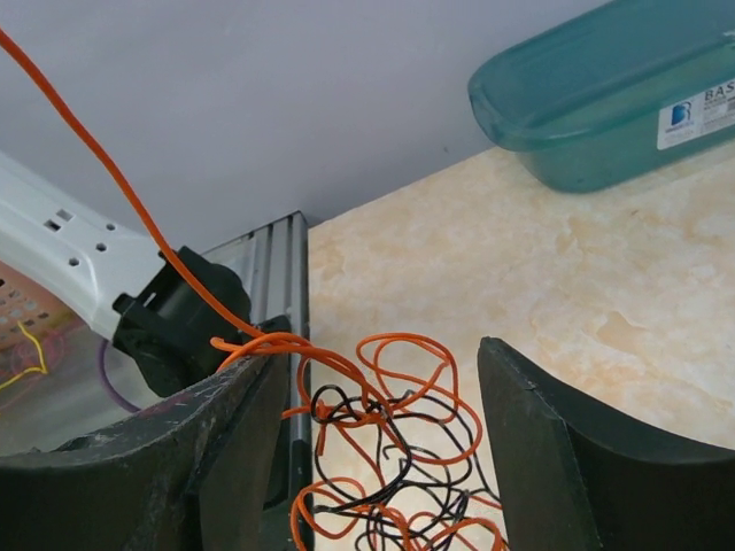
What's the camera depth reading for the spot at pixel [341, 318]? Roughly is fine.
484mm

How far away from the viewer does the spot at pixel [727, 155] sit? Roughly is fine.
418mm

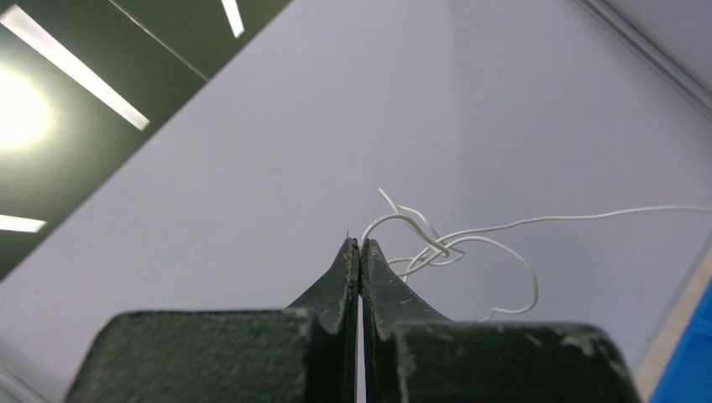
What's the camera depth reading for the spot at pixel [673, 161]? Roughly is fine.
762mm

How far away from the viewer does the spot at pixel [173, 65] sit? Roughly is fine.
1381mm

